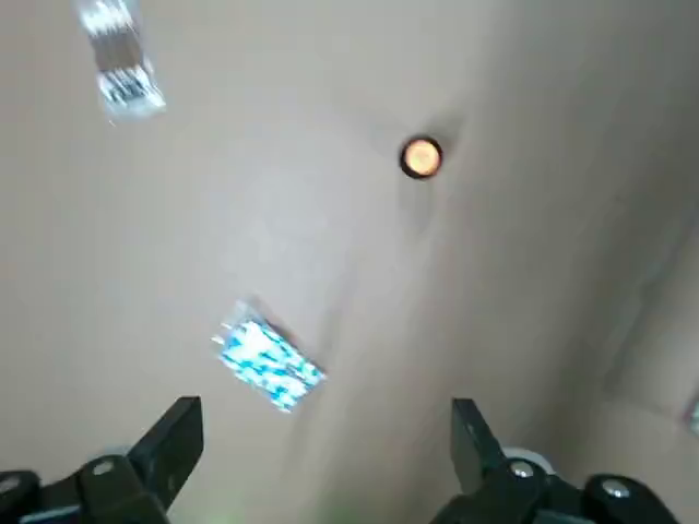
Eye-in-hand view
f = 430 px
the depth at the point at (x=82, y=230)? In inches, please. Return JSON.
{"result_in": 22.3}
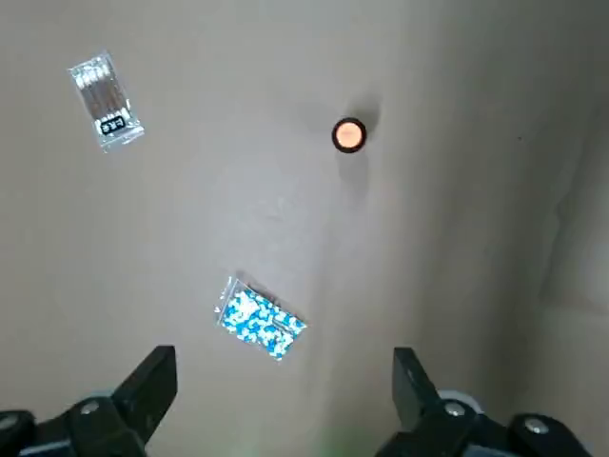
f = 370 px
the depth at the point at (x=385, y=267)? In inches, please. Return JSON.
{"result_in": 22.7}
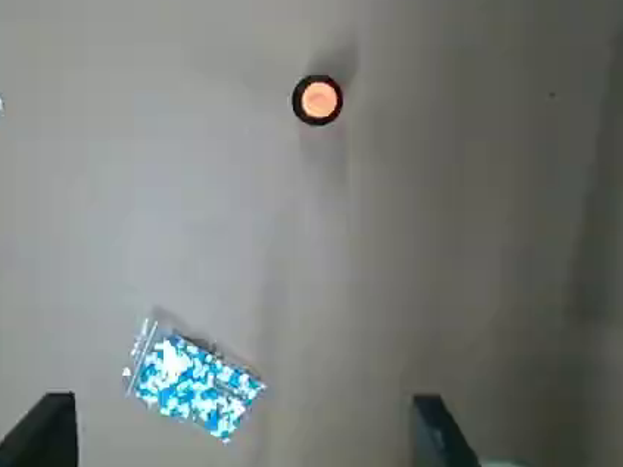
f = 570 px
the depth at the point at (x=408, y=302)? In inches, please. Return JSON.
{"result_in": 24.4}
